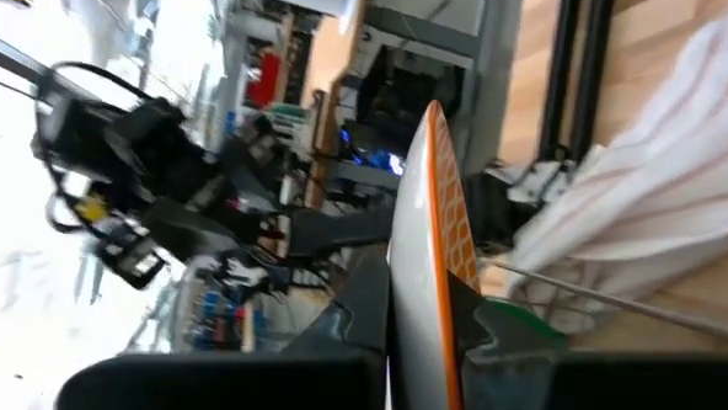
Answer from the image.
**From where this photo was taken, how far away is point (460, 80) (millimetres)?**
2295

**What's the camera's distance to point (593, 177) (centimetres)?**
40

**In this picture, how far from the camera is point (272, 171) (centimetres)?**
38

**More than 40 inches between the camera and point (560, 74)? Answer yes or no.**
no

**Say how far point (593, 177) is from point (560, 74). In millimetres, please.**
206

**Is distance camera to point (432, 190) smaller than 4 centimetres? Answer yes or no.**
no

